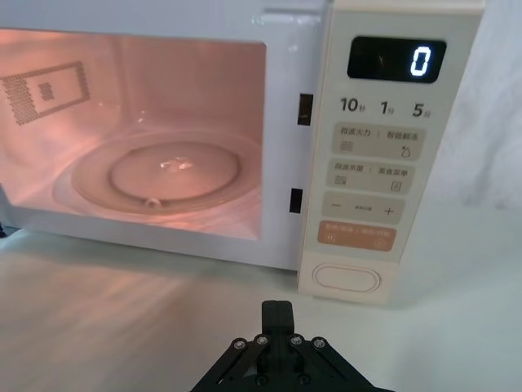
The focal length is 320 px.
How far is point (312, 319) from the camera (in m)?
0.319
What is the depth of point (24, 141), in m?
0.338
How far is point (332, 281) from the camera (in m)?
0.320
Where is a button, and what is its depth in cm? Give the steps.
Location: (347, 277)
Endpoints: (312, 275), (380, 282)
Apparent span = √((380 - 312)² + (282 - 275)²) = 68 px
Physical span ≈ 6.5 cm
Distance from the camera = focal length × physical span / apparent span = 320 × 6.5 / 68 = 30.6 cm
